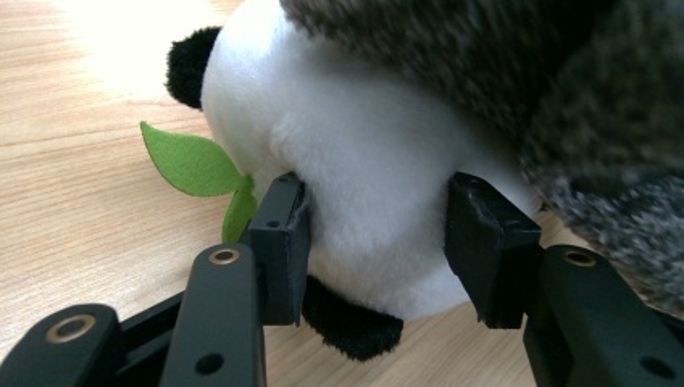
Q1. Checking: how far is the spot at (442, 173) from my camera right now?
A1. 9.6 centimetres

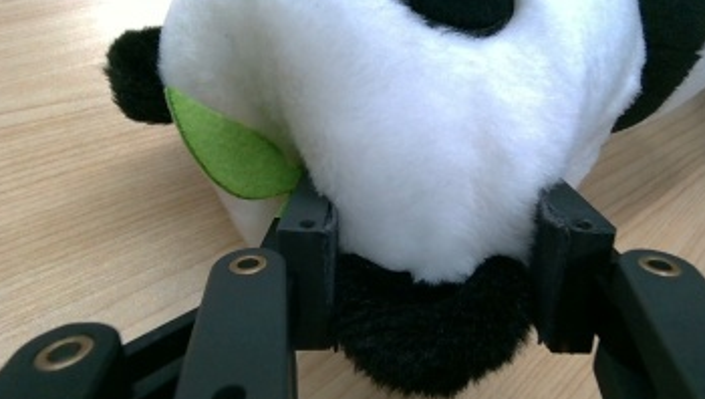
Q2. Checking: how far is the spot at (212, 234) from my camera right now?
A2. 14.9 centimetres

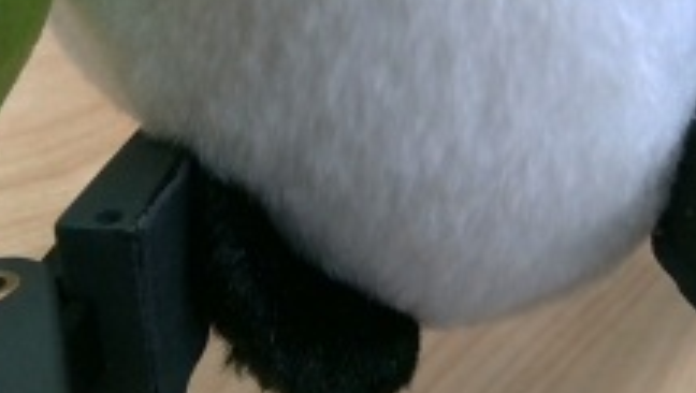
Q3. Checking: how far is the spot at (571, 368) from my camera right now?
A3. 22.8 centimetres

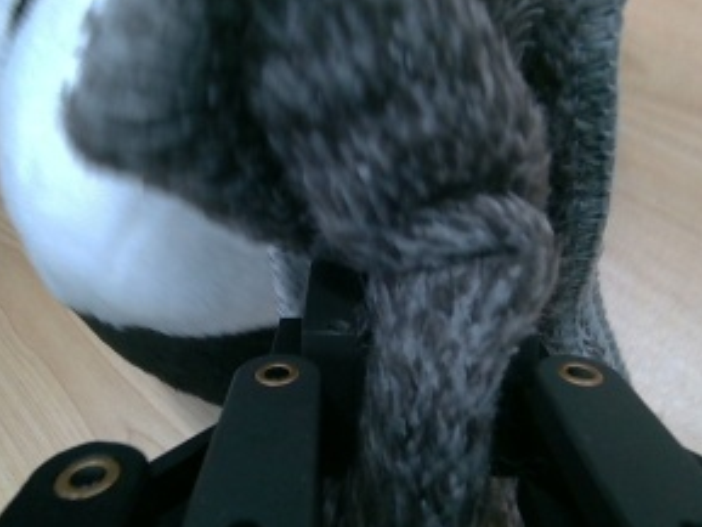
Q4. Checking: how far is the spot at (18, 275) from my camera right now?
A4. 23.3 centimetres

